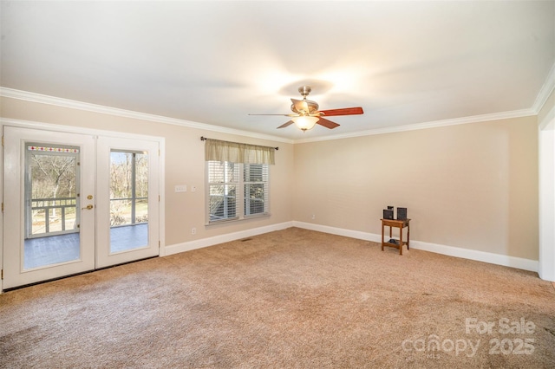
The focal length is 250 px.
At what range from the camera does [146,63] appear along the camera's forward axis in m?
2.31

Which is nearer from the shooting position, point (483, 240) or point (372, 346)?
point (372, 346)

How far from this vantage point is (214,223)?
517cm

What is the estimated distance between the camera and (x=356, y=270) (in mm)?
3742

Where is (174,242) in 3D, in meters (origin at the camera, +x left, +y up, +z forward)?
(1.90, -1.07, 4.58)

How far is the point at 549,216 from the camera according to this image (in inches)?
133

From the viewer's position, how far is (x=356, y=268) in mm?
3848

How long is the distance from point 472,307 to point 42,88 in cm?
552

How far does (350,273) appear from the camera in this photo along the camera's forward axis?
3645mm

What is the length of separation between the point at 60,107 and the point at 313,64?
3.50 meters

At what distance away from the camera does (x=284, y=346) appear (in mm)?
2084

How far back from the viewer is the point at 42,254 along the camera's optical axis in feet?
10.9

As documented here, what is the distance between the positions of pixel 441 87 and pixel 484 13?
54.6 inches

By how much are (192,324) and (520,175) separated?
5.07 meters

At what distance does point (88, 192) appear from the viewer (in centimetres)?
363

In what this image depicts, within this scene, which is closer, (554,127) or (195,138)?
(554,127)

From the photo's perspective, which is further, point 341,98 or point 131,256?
point 131,256

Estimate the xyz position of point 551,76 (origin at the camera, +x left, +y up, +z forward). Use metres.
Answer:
(-2.78, 1.09, 2.51)

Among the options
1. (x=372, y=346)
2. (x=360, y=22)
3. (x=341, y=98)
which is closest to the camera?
(x=360, y=22)

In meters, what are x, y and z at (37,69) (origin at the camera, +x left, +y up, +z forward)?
(2.36, 1.13, 2.44)

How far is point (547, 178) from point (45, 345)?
5.97 metres

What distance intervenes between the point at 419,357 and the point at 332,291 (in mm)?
1206

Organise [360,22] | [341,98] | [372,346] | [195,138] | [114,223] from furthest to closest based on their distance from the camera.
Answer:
[195,138] → [114,223] → [341,98] → [372,346] → [360,22]
